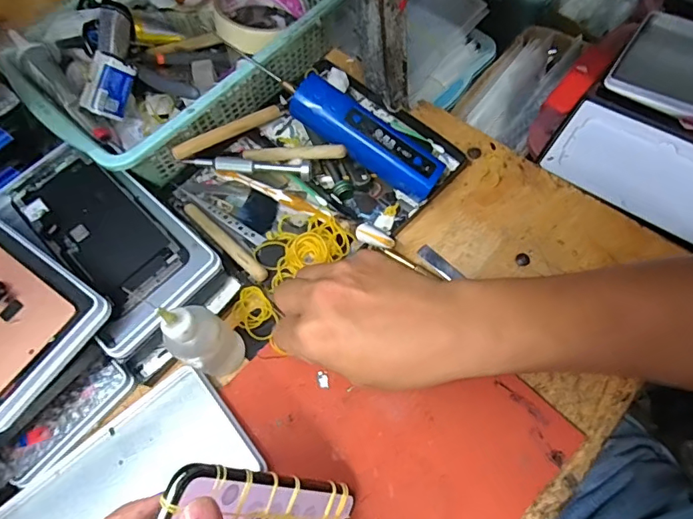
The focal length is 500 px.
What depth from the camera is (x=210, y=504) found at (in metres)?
0.223

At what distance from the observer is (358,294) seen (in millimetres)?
295

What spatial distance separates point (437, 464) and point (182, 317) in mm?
191

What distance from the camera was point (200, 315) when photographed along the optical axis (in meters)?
0.328

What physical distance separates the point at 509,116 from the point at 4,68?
46.4 centimetres

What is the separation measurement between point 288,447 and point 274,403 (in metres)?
0.032

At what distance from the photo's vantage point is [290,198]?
16.49 inches

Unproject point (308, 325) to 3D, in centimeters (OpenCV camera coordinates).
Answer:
(-2.2, 3.8, 28.8)

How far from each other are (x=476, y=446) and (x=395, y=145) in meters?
0.230

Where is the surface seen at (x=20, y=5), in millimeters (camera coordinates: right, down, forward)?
(-274, -214, 436)

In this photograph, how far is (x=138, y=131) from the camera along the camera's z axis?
1.464ft

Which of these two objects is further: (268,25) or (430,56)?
(430,56)

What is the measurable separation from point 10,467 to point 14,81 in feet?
0.974

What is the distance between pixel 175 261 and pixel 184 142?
0.102 metres

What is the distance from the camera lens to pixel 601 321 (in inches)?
10.78

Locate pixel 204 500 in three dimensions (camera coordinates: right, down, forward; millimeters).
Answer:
(-62, 106, 222)

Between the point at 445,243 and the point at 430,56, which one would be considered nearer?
the point at 445,243

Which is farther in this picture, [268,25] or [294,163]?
[268,25]

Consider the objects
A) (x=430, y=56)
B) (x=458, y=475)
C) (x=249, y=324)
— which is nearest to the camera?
(x=458, y=475)

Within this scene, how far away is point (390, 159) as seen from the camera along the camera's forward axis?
0.388 m

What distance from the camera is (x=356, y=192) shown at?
1.388ft

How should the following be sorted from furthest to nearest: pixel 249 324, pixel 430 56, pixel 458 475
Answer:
pixel 430 56 > pixel 249 324 > pixel 458 475

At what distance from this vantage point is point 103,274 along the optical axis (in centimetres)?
38.8
